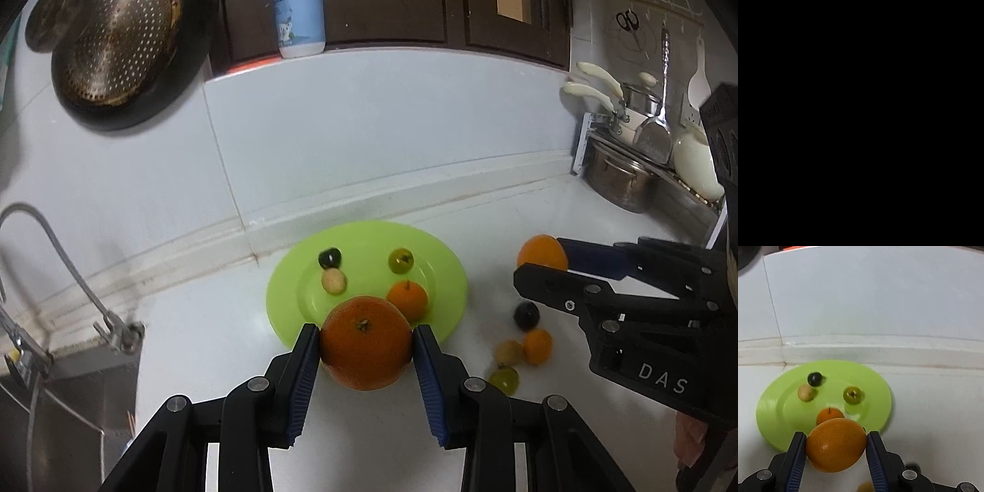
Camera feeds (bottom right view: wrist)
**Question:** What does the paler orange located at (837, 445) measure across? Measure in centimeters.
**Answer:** 3.6 cm

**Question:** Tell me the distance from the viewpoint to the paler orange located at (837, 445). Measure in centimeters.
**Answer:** 10.5 cm

